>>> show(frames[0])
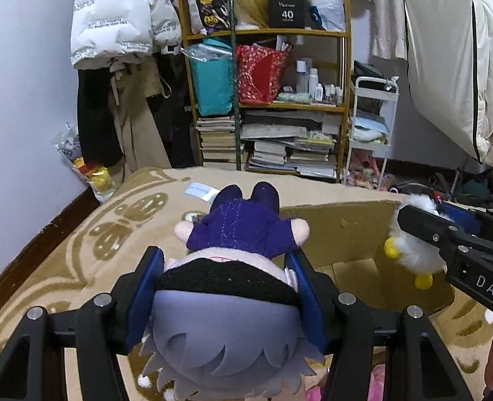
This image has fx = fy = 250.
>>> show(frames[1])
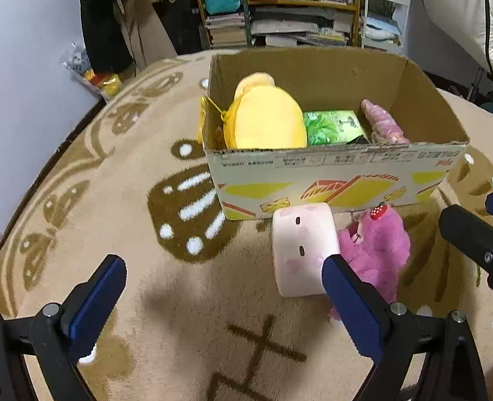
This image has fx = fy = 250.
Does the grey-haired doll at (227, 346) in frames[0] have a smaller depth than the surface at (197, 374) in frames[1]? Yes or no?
Yes.
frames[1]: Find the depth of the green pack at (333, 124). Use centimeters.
Approx. 26.6 centimetres.
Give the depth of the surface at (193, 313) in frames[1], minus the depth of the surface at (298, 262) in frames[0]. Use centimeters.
10.5 centimetres.
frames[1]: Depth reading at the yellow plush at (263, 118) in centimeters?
Approx. 19.3 centimetres.
